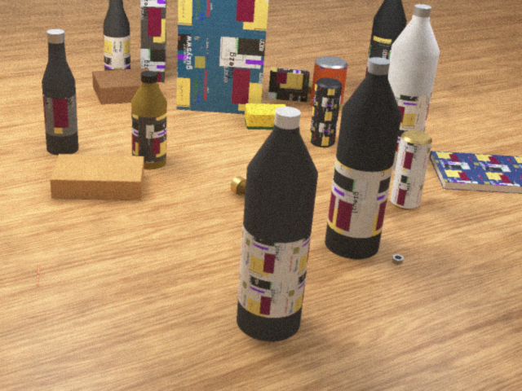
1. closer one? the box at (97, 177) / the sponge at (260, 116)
The box.
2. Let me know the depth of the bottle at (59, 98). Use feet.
Approximately 5 ft.
